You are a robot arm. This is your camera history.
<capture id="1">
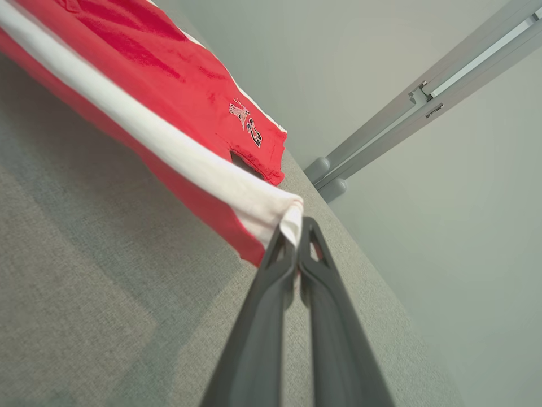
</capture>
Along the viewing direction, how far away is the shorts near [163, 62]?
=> 296 mm
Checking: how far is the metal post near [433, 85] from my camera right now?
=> 473 mm
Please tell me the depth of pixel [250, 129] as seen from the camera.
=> 366 mm
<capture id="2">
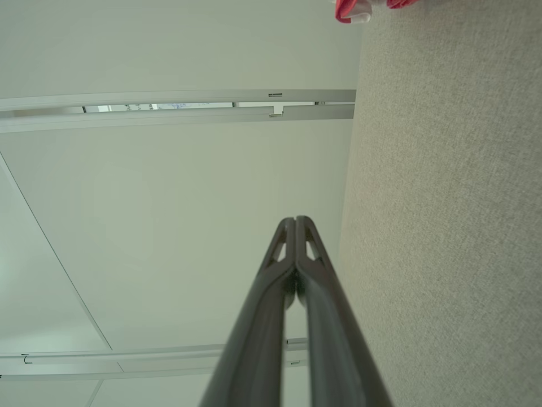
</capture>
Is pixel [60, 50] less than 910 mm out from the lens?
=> Yes
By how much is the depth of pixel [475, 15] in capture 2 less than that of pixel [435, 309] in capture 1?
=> 488 mm
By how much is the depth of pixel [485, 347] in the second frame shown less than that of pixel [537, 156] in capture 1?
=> 249 mm
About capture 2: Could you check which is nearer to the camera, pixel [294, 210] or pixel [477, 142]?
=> Pixel [477, 142]
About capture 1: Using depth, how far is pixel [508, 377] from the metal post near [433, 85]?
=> 674 mm
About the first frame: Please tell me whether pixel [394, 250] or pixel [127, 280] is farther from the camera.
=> Pixel [394, 250]
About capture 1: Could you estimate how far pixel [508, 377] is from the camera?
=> 597 mm
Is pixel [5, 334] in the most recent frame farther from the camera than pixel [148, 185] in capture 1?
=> Yes
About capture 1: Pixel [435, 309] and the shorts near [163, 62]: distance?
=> 735 mm
